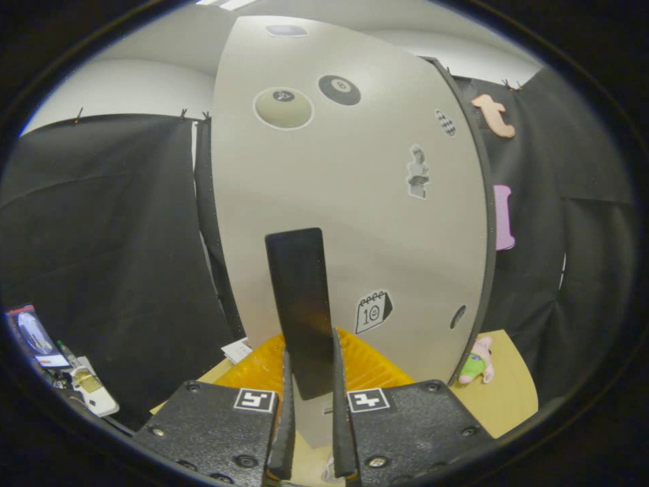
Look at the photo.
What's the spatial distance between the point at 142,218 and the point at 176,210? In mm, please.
164mm.
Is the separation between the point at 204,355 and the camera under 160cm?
Yes.
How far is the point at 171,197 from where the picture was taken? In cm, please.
78.0cm.
